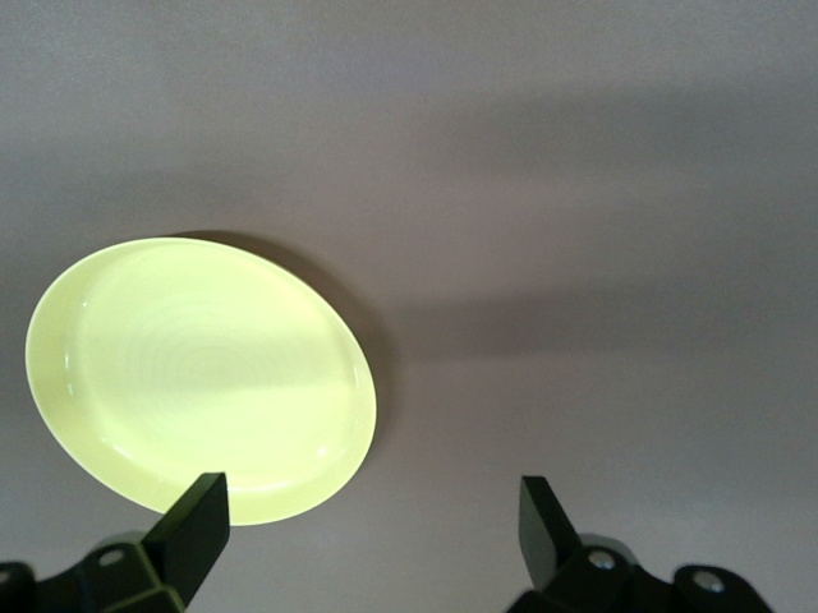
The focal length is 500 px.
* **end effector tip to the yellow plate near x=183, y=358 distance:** 0.162 m
